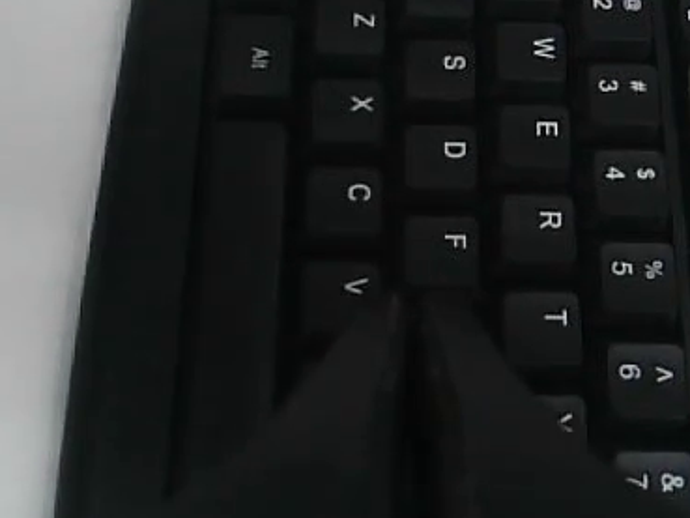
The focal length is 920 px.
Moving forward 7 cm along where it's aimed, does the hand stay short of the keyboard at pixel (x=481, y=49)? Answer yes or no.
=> yes
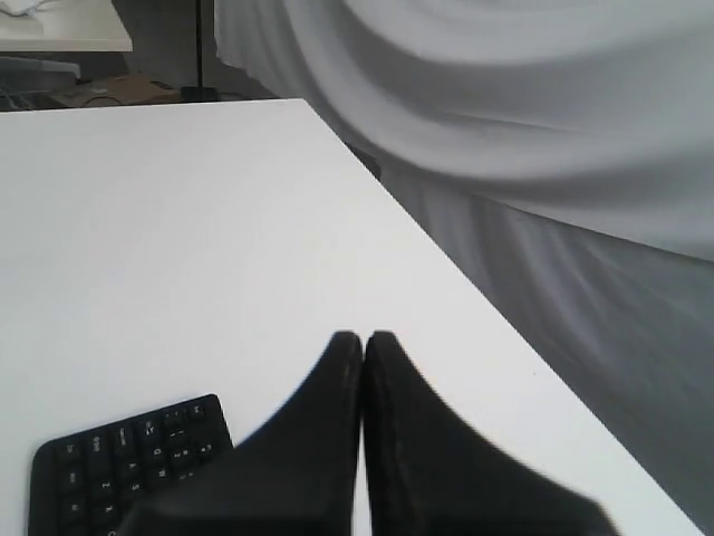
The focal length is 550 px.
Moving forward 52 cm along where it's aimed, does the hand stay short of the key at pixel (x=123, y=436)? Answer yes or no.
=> no
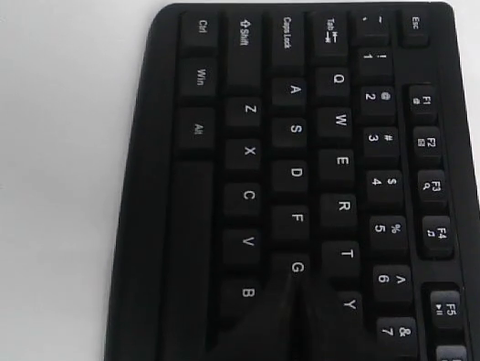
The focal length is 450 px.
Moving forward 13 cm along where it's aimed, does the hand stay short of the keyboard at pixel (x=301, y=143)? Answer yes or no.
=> no
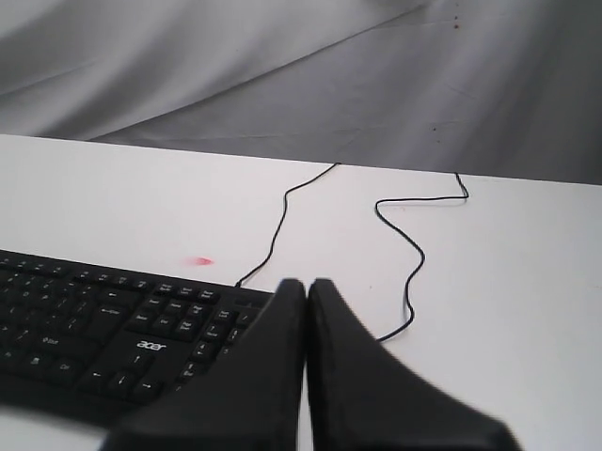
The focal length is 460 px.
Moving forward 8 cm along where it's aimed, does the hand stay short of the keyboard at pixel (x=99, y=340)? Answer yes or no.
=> yes
